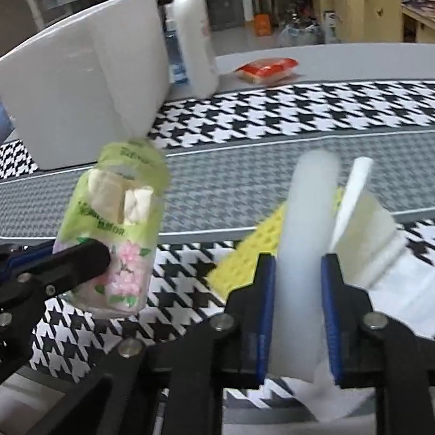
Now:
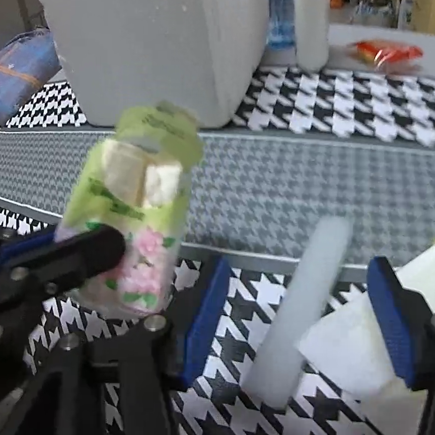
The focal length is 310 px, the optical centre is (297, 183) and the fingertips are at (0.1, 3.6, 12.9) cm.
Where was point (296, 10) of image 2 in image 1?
[183, 51]
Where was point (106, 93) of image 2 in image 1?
[49, 143]
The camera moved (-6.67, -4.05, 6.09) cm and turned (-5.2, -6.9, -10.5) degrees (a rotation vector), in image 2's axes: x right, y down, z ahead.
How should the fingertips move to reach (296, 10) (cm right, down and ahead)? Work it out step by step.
Match in image 1: (183, 51)
Lens distortion: too large to triangulate
Depth ≈ 27.7 cm
Right of the camera ≈ 0.0 cm
Down from the camera ≈ -17.4 cm
Offset = (right, down, depth) − fingertips = (0.0, -17.4, 27.7) − (0.1, 3.6, 12.9) = (-0.1, -21.0, 14.8) cm
Is that point where the fingertips would close? no
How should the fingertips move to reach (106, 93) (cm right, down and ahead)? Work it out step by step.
Match in image 1: (49, 143)
Lens distortion: too large to triangulate
Depth ≈ 23.7 cm
Right of the camera ≈ -17.5 cm
Down from the camera ≈ -8.3 cm
Offset = (right, down, depth) − fingertips = (-17.5, -8.3, 23.7) − (0.1, 3.6, 12.9) = (-17.6, -11.9, 10.8) cm
Is that point where the fingertips would close? no
